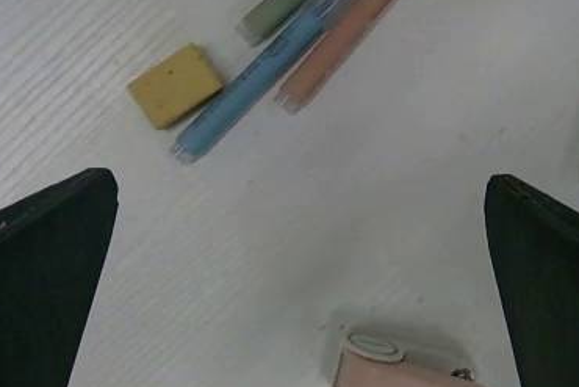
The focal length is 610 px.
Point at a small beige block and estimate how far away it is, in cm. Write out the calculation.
Location: (185, 80)
Edge pixels: (143, 108), (210, 63)
Size in pixels = sqrt((210 - 143)^2 + (108 - 63)^2) = 81 px
Real size: about 3.2 cm
Distance = focal length * real size / size in pixels = 610 * 3.2 / 81 = 24.1 cm
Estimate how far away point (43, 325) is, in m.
0.11
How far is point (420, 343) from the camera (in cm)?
26.0
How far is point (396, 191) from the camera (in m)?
0.26
